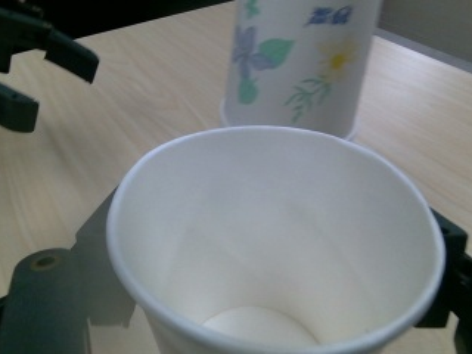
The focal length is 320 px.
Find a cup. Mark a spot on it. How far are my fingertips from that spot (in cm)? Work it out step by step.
Where the fingertips would meet: at (250, 195), depth ≈ 11.2 cm
Cup: at (275, 239), depth ≈ 10.0 cm
Ahead = object depth - fingertip depth = 10.0 - 11.2 = -1.2 cm
Right of the fingertips ≈ 0.7 cm
Down from the fingertips ≈ 1.3 cm
Total distance = sqrt(ahead^2 + right^2 + down^2) = sqrt((-1.2)^2 + 0.7^2 + 1.3^2) = 1.9 cm
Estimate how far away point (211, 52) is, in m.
0.44
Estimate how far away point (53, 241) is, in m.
0.23
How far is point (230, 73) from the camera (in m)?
0.15
